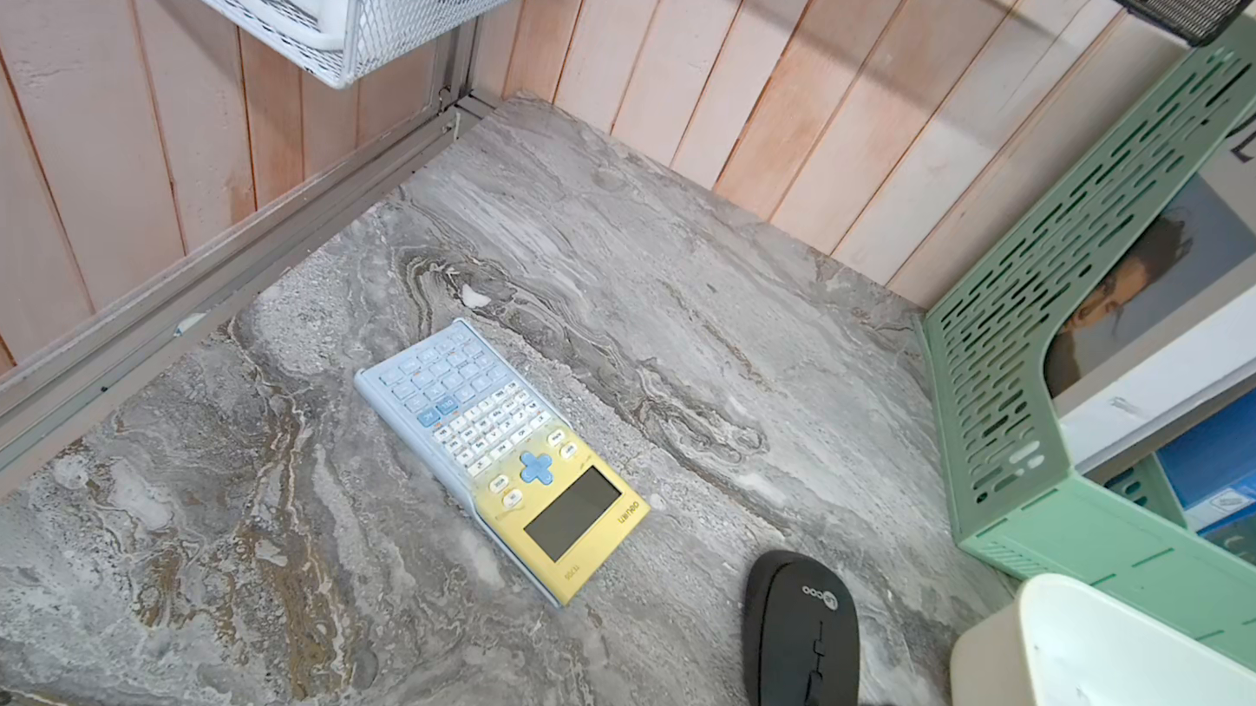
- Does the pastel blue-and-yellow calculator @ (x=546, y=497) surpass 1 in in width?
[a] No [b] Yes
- b
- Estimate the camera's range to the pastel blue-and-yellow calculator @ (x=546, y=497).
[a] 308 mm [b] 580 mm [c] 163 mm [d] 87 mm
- a
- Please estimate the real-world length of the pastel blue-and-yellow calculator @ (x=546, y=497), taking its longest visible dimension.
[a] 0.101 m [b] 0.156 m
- b
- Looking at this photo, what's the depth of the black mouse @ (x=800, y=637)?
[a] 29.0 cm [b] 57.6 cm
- a
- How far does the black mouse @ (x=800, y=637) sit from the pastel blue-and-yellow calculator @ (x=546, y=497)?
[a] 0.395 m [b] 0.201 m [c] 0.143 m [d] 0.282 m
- c
